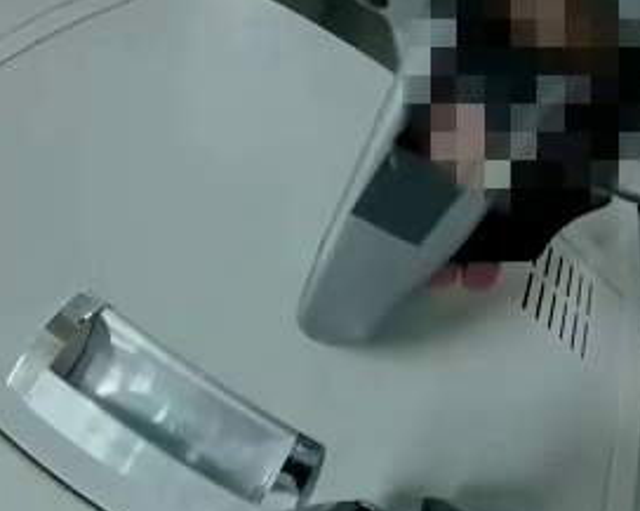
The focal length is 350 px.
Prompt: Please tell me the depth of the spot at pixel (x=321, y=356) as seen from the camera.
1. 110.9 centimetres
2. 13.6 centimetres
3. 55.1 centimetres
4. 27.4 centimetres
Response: 2

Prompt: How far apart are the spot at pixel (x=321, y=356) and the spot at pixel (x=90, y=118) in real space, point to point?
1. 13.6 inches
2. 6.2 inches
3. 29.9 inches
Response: 2

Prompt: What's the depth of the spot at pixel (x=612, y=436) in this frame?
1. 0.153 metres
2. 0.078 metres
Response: 1

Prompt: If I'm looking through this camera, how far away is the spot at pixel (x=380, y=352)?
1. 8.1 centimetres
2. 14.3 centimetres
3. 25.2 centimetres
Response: 2

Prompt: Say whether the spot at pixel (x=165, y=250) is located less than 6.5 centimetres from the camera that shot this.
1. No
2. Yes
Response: 1

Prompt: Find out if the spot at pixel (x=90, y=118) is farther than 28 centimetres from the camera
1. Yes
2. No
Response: 2

